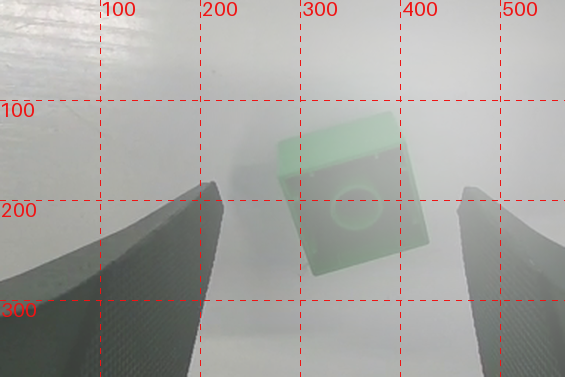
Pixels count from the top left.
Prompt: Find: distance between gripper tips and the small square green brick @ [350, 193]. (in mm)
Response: 7

